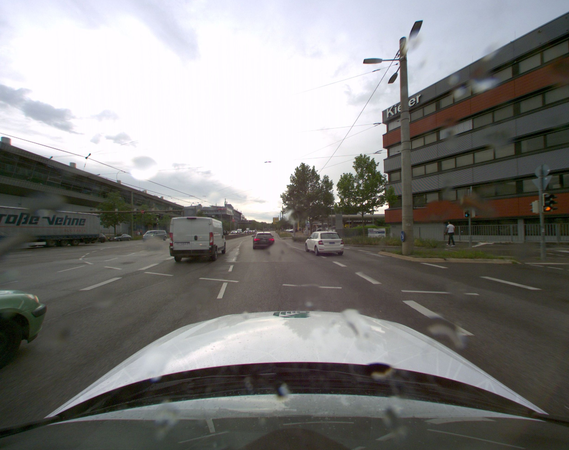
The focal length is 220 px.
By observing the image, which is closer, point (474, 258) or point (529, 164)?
point (474, 258)

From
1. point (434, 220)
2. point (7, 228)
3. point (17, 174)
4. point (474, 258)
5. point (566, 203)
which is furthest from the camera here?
point (17, 174)

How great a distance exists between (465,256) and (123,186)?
83249mm

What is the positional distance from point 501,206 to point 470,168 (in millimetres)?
5344

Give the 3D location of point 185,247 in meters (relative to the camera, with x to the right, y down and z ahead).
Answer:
(-4.40, 0.99, 10.05)

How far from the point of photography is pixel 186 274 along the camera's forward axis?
324 inches

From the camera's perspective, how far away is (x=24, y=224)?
22728mm

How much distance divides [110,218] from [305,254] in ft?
164

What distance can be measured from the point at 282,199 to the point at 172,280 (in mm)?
25888

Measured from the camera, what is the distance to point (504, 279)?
6.29 metres

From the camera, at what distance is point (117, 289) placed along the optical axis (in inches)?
247

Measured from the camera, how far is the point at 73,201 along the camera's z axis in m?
54.8

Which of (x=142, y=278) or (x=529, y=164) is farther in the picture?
(x=529, y=164)

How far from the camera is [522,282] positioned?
19.6 ft

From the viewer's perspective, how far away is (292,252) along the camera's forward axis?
1548 cm

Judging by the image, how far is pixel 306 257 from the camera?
12345mm

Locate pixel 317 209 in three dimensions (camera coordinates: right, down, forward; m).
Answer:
(4.51, -2.17, 30.54)

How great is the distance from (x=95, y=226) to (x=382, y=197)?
119ft

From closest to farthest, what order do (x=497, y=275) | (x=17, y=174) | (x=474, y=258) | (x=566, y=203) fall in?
(x=497, y=275)
(x=474, y=258)
(x=566, y=203)
(x=17, y=174)

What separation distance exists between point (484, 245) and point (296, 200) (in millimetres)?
19813

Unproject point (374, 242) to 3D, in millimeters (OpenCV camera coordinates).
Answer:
(8069, 1501, 19856)

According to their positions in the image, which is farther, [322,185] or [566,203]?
[322,185]

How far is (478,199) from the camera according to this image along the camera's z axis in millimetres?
24722
